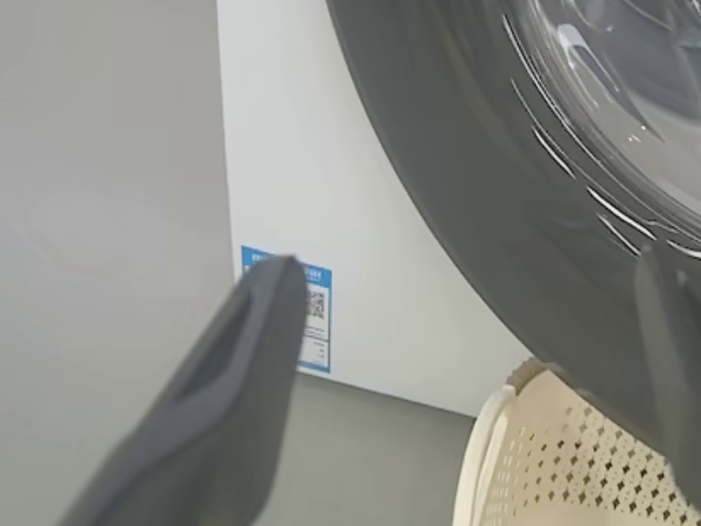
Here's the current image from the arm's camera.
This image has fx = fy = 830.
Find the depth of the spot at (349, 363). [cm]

65.2 cm

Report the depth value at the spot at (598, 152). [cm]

42.8 cm

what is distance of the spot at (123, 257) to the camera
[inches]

31.6 in

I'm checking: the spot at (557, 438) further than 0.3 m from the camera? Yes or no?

Yes

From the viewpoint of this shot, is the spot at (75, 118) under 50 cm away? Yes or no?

No

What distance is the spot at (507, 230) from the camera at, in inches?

18.0 in

